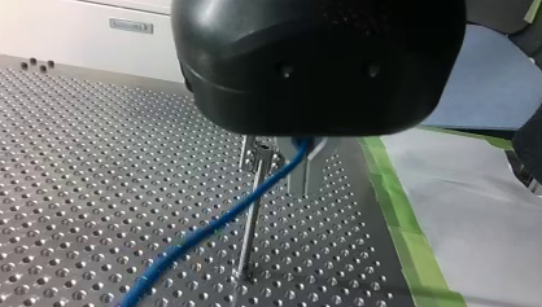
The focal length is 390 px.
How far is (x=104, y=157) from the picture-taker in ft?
1.515

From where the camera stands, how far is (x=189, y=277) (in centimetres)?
32.3

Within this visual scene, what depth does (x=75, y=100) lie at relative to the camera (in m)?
0.584

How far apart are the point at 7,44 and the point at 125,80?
679mm

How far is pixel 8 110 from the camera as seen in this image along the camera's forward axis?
521 millimetres

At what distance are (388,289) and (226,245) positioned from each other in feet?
0.500

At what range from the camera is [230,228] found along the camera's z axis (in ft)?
1.271

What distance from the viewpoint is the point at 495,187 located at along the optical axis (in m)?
0.615

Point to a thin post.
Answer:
(252, 211)

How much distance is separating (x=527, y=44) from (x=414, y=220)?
84.4 cm

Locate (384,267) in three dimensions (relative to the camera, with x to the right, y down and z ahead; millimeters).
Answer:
(109, 110, 376)

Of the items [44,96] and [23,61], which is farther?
[23,61]

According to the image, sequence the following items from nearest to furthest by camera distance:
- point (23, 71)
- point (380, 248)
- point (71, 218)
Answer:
point (71, 218), point (380, 248), point (23, 71)

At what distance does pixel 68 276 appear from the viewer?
0.304 m

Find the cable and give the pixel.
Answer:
(210, 227)

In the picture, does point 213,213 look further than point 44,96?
No

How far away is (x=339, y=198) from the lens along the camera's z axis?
0.472 m

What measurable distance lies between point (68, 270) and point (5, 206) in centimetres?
10.5

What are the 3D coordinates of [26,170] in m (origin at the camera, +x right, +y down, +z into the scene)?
(-0.255, 0.018, 0.415)
